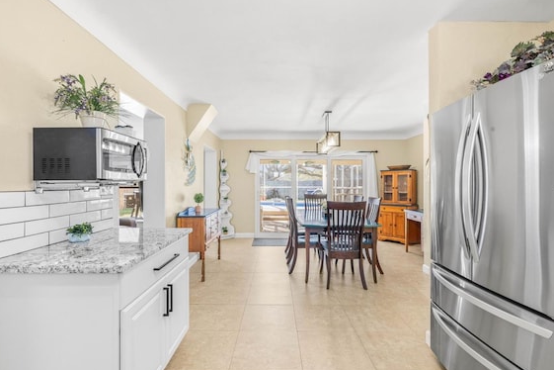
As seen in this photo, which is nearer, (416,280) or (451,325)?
(451,325)

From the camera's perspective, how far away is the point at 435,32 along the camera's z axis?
7.33 feet

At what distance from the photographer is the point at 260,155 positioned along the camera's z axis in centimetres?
692

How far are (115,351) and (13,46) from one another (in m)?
1.62

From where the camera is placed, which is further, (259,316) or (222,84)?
(222,84)

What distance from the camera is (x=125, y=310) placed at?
4.46 feet

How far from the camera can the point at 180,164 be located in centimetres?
412

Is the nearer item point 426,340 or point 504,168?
point 504,168

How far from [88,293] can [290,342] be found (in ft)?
5.18

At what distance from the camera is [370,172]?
6991 millimetres

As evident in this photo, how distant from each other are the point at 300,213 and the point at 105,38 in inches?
160

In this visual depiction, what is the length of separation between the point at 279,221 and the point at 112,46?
5232 millimetres

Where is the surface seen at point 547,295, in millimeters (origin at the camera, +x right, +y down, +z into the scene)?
(1085, 442, 1182)

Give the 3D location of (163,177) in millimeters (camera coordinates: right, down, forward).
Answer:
(-1380, -89, 3570)

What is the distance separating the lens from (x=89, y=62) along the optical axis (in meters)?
2.15

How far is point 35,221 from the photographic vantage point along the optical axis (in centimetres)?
162

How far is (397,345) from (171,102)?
11.8ft

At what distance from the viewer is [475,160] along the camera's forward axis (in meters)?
1.57

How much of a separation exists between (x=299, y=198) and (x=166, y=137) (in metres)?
4.03

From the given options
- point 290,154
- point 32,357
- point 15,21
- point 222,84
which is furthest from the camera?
point 290,154

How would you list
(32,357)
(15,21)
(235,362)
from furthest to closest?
(235,362) > (15,21) > (32,357)

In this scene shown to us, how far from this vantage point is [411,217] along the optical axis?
18.4 ft

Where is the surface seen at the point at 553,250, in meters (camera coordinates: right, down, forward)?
(1.09, 0.26, 1.16)
